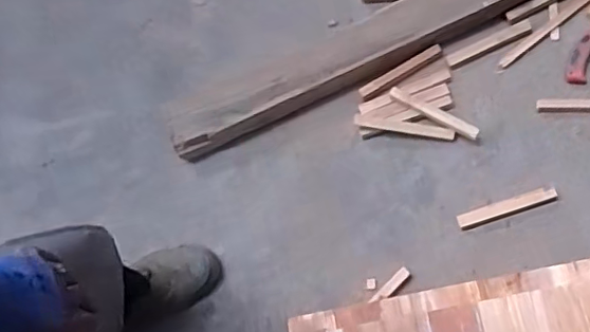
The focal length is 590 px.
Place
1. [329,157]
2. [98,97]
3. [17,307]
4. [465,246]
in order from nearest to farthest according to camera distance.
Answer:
[17,307], [465,246], [329,157], [98,97]

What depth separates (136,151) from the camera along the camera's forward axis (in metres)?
1.20

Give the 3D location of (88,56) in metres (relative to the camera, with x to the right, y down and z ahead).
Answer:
(-0.415, -0.226, 1.297)

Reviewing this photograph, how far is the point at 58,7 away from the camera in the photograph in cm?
137.3

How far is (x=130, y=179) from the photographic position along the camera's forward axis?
3.893 feet

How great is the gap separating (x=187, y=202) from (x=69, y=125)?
31.4 centimetres

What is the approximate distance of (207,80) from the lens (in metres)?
1.19

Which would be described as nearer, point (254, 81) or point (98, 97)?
point (254, 81)

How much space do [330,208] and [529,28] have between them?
1.718 ft

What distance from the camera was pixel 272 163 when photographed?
3.611 feet

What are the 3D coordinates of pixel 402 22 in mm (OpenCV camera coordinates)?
(206, -273, 1104)

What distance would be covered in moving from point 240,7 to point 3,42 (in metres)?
0.51

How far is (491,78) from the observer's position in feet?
3.54

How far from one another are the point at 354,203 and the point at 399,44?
1.008 feet

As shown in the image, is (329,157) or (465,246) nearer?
(465,246)

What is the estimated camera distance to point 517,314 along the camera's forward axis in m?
0.83

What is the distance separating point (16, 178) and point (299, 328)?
0.65m

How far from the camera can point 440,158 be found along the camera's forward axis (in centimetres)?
104.8

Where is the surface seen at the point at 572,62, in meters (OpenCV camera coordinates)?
(0.528, -0.196, 1.056)

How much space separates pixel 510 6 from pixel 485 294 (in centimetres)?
57.2

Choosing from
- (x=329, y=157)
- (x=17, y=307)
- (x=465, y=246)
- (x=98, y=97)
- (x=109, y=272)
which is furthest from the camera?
(x=98, y=97)

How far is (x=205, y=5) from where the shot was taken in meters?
1.26
